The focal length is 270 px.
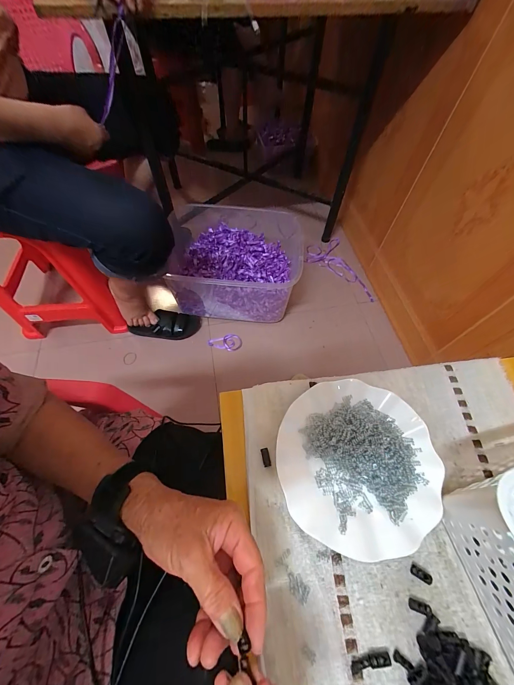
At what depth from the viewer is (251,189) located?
112.8cm

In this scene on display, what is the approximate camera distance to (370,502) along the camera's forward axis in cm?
29.8

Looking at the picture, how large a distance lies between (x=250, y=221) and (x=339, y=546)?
1237 millimetres

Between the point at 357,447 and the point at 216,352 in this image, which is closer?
the point at 357,447

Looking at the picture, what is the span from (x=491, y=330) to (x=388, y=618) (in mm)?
635

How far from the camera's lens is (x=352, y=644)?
0.815 ft

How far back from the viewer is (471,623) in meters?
0.253

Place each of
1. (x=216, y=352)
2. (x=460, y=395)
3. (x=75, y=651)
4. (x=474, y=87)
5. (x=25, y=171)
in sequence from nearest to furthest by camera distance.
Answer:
(x=75, y=651) < (x=460, y=395) < (x=25, y=171) < (x=474, y=87) < (x=216, y=352)

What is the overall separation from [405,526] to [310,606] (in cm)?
12.3

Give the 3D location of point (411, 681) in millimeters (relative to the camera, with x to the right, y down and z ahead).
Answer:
(136, 299, 234)

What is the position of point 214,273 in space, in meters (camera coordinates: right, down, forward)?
(-0.143, -0.233, 0.899)

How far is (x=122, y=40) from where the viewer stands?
0.551 m

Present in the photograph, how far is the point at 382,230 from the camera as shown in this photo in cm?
113.4

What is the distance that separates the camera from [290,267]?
1.010 metres

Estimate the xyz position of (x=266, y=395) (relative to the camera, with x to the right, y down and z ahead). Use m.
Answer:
(0.013, 0.074, 0.366)

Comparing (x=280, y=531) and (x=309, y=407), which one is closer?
(x=280, y=531)

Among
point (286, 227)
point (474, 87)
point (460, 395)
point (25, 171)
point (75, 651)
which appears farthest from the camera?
point (286, 227)

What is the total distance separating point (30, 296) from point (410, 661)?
4.576 feet

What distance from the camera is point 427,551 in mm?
283

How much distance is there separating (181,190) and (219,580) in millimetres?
1471

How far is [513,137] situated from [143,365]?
1.162 metres

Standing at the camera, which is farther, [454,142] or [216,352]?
[216,352]

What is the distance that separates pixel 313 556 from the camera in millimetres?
276
